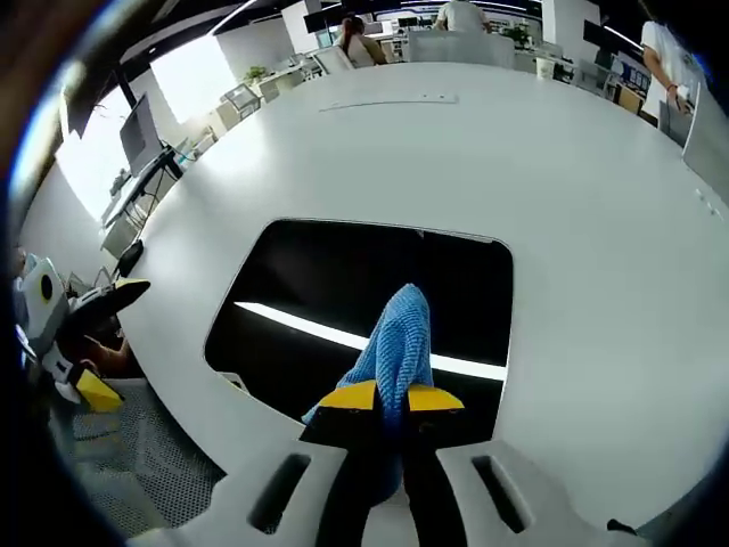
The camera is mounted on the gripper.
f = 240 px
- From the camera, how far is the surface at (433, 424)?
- approx. 6.9 centimeters
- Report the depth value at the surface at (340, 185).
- approx. 24.3 centimeters
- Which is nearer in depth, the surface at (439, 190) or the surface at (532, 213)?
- the surface at (532, 213)
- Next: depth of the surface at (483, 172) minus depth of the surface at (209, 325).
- approx. 3.1 centimeters
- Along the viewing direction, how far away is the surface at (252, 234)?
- approx. 23.5 centimeters
